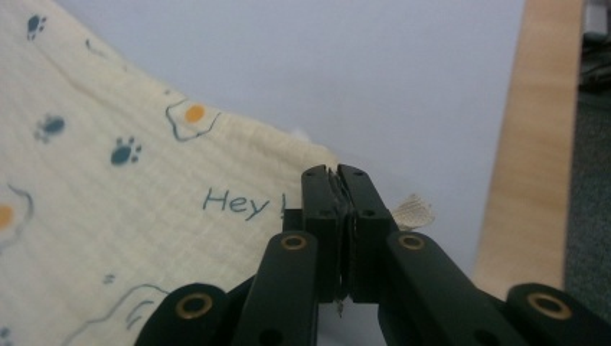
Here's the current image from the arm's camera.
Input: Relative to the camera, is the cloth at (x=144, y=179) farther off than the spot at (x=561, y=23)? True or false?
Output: false
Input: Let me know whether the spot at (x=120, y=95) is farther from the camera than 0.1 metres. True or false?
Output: true
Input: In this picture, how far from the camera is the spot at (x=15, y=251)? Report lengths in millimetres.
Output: 117 millimetres
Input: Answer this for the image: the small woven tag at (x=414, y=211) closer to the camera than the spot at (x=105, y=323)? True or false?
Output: false
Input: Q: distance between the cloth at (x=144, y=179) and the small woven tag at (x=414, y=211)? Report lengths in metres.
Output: 0.114 metres
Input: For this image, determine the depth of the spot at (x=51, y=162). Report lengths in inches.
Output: 5.8 inches
